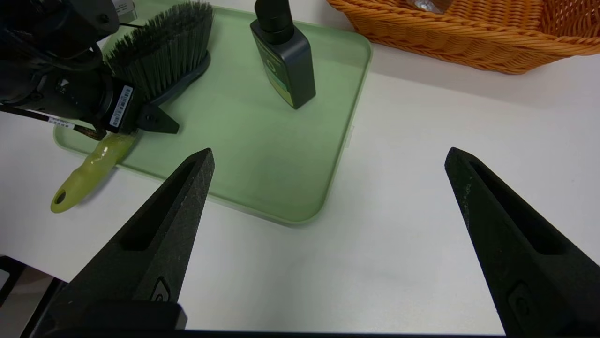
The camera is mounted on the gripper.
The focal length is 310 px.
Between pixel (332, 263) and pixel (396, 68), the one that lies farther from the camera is pixel (396, 68).
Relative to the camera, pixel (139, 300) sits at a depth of 6.2 cm.
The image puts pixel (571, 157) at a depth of 33.8 cm.
